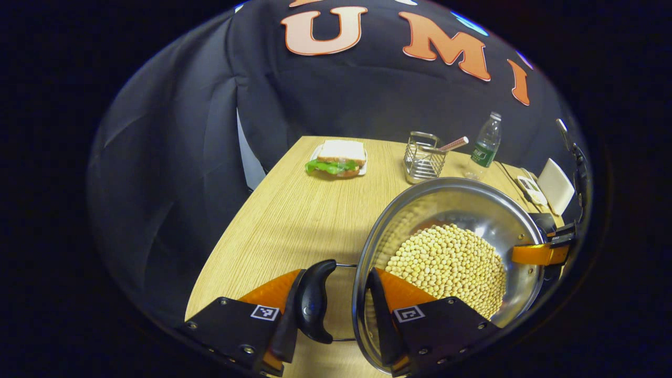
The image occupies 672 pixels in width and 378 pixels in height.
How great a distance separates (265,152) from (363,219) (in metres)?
0.53

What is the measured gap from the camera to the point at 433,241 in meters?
0.18

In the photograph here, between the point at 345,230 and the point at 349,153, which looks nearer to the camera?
the point at 345,230

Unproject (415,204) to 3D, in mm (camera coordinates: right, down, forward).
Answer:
(85, 17, 164)

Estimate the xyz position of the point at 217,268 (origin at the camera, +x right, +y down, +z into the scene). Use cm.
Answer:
(-17.9, 13.4, 17.6)

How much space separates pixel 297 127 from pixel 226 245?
1.813 feet

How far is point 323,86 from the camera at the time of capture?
464 mm

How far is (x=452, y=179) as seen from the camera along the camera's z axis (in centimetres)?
15.9

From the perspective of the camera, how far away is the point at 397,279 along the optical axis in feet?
0.35

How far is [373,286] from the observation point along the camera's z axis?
98 millimetres

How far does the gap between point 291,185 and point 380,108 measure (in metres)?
0.42

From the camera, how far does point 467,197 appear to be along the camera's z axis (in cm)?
16.8

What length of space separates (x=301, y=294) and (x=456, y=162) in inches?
20.59

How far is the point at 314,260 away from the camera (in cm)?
20.6

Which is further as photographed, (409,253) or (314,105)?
(314,105)

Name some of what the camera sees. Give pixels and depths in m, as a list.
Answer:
- sandwich [336, 160]: 0.330 m

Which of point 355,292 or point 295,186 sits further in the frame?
point 295,186

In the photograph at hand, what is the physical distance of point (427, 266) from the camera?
0.15 metres
